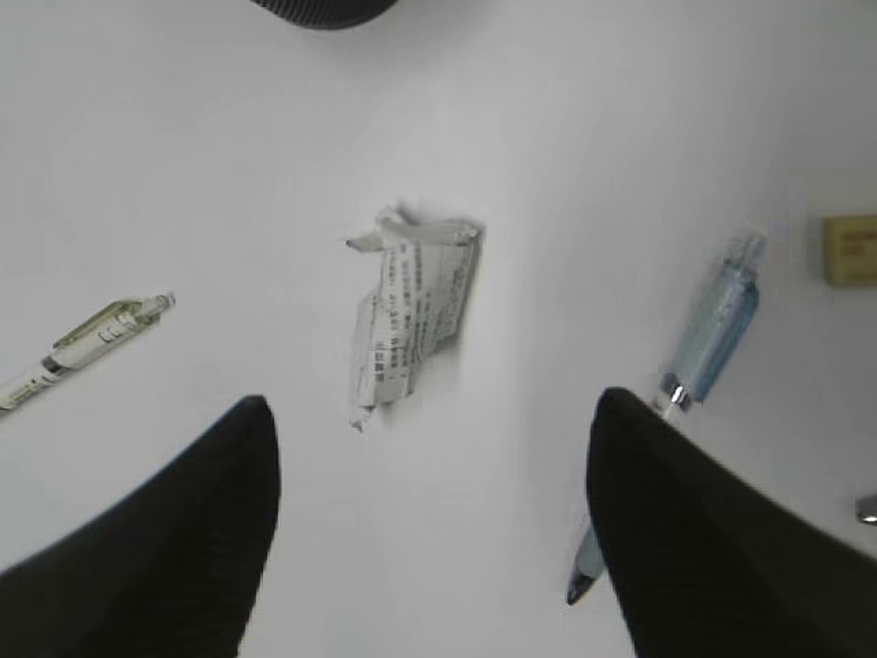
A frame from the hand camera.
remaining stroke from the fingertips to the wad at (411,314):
0.090 metres
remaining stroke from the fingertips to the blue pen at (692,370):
0.089 metres
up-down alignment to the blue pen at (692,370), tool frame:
0.038 metres down
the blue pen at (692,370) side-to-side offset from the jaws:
0.086 metres right
